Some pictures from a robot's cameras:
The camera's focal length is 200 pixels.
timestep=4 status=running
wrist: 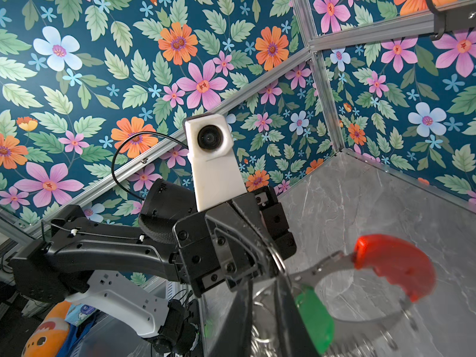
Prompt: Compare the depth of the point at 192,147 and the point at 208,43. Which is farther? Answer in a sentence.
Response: Ranking the point at 192,147 and the point at 208,43 by depth, the farther comes out as the point at 208,43.

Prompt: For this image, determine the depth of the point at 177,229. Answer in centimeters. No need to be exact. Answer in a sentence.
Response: The picture puts the point at 177,229 at a depth of 17 cm.

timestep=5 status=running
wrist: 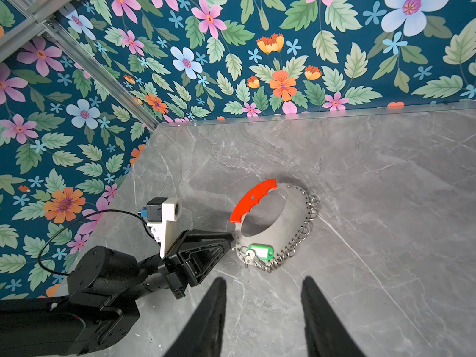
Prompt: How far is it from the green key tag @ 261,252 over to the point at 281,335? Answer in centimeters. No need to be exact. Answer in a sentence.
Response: The green key tag @ 261,252 and the point at 281,335 are 12 cm apart.

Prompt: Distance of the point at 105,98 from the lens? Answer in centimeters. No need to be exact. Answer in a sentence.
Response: From the look of it, the point at 105,98 is 76 cm from the camera.

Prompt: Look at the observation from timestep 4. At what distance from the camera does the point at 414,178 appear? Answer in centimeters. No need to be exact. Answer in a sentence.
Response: From where the picture was taken, the point at 414,178 is about 55 cm away.

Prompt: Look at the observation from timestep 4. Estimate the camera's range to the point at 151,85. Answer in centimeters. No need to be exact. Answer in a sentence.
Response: From the lens, the point at 151,85 is about 61 cm away.

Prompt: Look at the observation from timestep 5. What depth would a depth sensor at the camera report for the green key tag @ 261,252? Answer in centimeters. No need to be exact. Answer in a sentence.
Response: From where the picture was taken, the green key tag @ 261,252 is about 39 cm away.

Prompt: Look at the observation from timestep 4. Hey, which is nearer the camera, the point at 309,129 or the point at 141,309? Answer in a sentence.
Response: The nearer to the camera, of the point at 309,129 and the point at 141,309, is the point at 141,309.

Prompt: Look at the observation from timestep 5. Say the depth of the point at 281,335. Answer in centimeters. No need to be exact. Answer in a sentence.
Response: The point at 281,335 has a depth from the camera of 32 cm.

